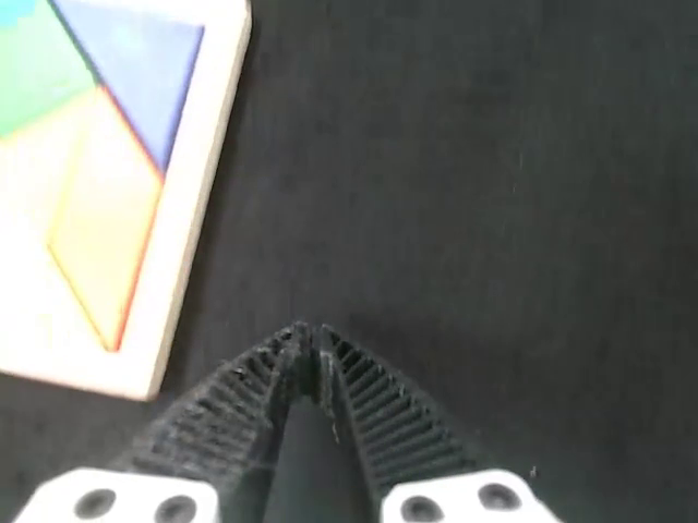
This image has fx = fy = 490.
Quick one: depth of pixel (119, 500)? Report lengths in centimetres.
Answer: Looking through the camera, pixel (119, 500) is about 7.3 centimetres away.
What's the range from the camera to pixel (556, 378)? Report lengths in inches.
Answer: The camera is separated from pixel (556, 378) by 5.5 inches.
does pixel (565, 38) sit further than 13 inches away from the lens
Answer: no
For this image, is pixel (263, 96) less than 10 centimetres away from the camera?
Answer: no
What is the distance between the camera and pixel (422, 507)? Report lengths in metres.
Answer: The z-distance from the camera to pixel (422, 507) is 0.075 metres.
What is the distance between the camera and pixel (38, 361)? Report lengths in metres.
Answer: Relative to the camera, pixel (38, 361) sits at a depth of 0.134 metres.
